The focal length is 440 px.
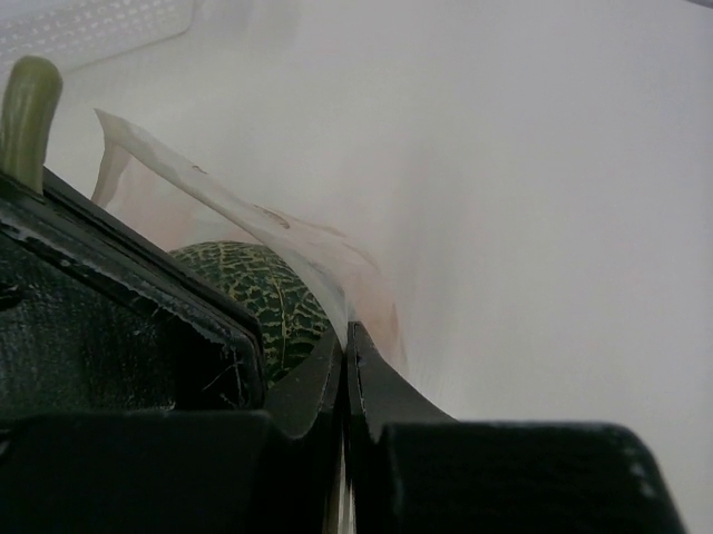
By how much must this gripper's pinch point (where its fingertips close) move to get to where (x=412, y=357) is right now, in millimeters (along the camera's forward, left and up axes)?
(227, -52, -55)

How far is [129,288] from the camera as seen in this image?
0.213ft

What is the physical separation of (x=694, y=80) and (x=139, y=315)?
643 millimetres

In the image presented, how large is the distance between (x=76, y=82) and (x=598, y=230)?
0.519 metres

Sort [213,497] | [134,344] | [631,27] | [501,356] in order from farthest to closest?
[631,27]
[501,356]
[134,344]
[213,497]

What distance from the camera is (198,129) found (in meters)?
0.404

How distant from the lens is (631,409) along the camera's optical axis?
39.0 cm

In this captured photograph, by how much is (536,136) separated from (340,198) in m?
0.218

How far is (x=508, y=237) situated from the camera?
1.365ft

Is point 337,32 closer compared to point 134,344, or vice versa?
point 134,344

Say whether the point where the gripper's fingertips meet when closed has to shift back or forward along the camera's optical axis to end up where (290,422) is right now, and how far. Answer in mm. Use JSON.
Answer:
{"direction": "back", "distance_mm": 78}

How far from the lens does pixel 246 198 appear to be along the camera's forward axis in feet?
1.290

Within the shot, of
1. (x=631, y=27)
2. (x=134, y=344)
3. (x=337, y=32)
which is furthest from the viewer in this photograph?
(x=631, y=27)

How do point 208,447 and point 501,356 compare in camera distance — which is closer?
point 208,447

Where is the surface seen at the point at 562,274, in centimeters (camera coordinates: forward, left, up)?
(41.4, -19.6, -0.3)

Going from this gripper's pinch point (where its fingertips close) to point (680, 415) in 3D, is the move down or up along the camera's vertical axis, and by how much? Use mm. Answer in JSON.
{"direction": "down", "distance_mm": 112}

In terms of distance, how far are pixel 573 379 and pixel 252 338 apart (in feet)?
1.269

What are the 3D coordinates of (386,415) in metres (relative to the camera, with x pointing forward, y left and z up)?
(0.077, -0.005, -0.025)

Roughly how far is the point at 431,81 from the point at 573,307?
26.6cm

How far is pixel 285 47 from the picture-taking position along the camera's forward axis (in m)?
0.438

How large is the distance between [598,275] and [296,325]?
1.210 feet

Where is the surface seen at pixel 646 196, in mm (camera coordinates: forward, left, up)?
(449, -302, 77)

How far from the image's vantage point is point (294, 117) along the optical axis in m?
0.419

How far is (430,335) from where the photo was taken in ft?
1.258

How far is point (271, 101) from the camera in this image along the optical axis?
420mm

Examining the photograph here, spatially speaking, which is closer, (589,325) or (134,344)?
(134,344)

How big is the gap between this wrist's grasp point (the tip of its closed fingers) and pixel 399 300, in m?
0.242
